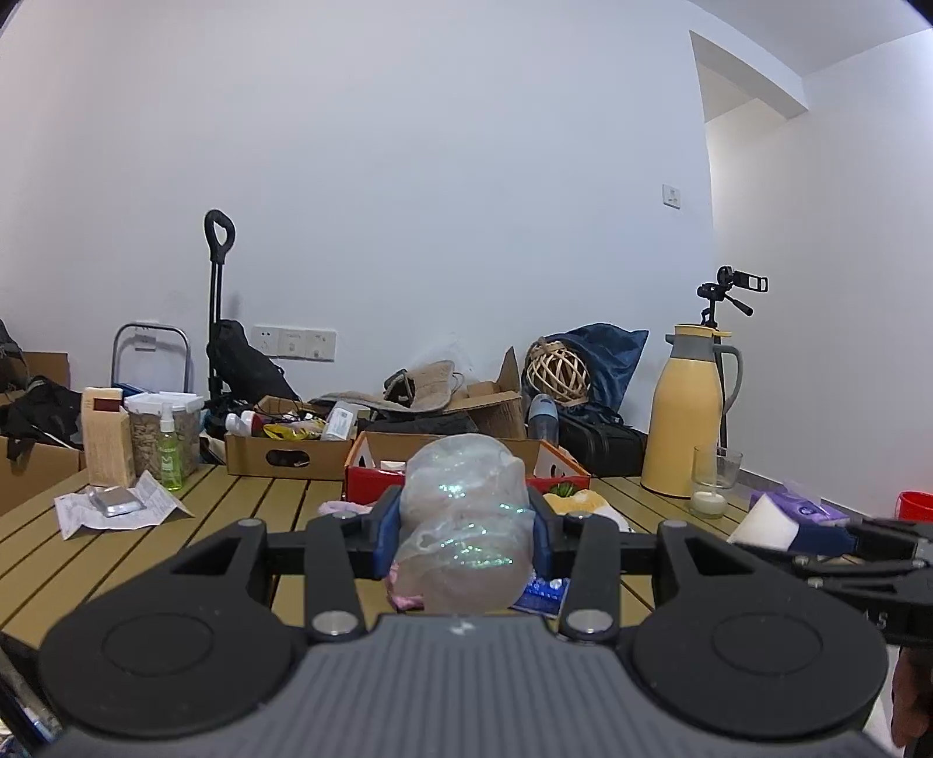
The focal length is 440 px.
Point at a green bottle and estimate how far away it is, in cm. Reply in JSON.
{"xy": [169, 462], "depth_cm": 52.1}
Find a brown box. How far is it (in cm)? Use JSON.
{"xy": [494, 403], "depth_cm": 87.3}
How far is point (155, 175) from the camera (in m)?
1.02
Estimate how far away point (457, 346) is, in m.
1.28
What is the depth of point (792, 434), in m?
1.86
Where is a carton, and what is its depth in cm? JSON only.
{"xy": [549, 467], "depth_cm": 72.6}
